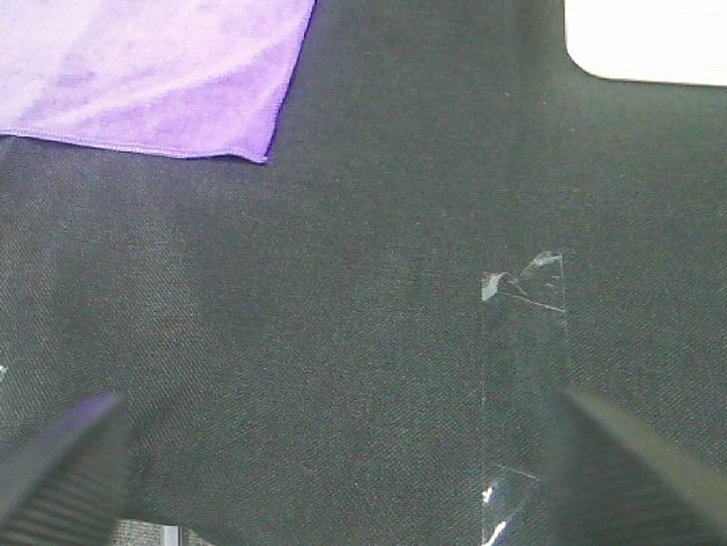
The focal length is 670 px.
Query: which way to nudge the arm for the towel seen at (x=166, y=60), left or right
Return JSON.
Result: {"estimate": "left"}
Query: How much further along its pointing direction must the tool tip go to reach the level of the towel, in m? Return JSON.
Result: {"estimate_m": 0.417}
